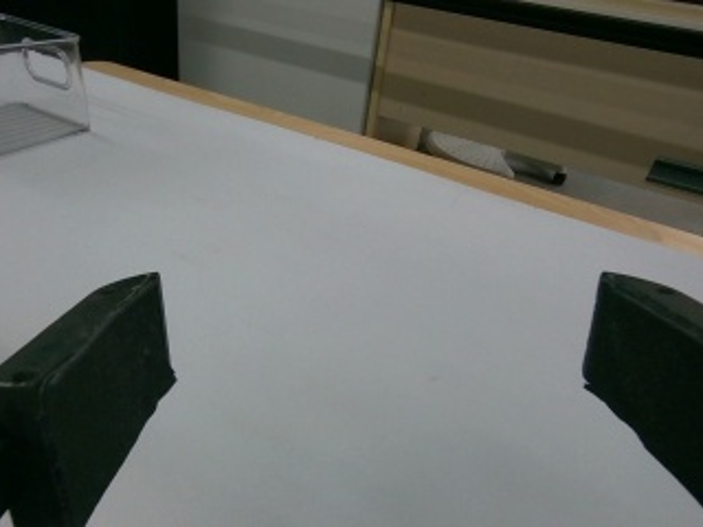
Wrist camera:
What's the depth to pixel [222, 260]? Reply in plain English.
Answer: Roughly 27.0 centimeters.
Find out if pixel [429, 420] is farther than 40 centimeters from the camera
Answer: no
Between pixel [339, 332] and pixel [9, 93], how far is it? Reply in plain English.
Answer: Roughly 29.9 centimeters.
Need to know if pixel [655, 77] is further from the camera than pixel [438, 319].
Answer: yes
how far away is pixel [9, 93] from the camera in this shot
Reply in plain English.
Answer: That's 32.9 centimeters.
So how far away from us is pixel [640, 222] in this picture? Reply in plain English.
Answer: Pixel [640, 222] sits about 43.4 centimeters away.
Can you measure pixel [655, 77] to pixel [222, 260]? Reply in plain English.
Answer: That's roughly 127.8 centimeters.
